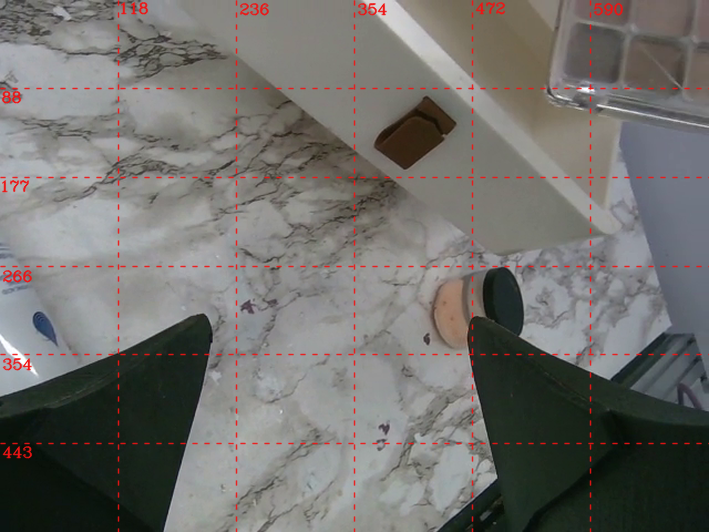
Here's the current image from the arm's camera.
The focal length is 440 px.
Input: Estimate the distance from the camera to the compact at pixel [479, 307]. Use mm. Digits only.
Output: 353
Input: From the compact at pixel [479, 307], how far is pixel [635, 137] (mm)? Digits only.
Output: 449
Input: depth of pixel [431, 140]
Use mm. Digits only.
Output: 213
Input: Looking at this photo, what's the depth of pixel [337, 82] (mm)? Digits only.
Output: 207
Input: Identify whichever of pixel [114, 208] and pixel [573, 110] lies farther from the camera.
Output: pixel [573, 110]
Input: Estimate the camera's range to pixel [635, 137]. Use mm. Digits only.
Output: 611
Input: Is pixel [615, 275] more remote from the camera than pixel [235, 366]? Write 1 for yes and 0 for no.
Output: 1
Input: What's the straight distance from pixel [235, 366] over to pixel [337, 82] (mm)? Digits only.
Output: 173
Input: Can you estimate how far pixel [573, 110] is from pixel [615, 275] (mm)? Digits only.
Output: 333
